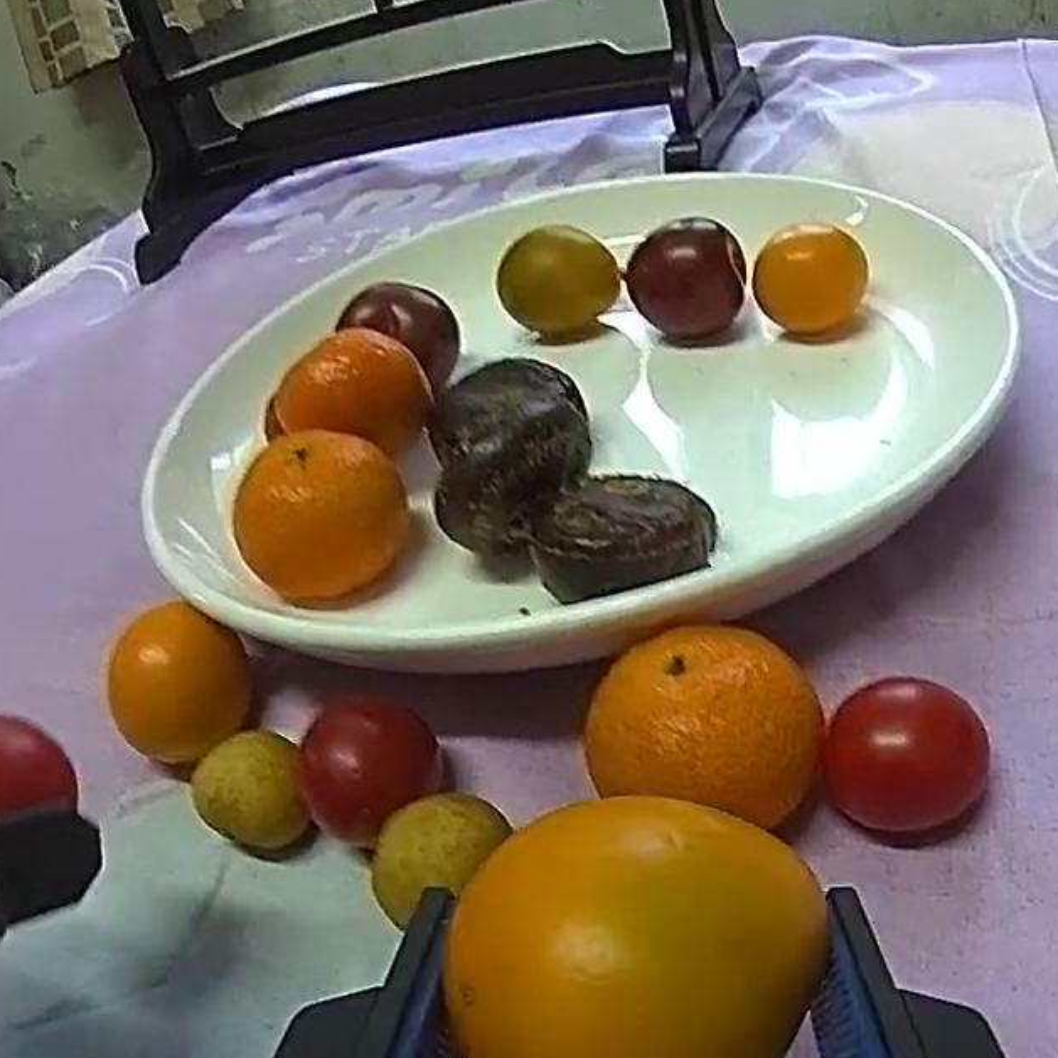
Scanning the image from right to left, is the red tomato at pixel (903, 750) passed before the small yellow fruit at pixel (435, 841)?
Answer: Yes.
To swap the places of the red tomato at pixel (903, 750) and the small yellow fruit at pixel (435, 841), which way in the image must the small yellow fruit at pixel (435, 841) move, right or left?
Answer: Right.
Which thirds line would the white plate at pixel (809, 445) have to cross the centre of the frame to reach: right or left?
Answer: Left.
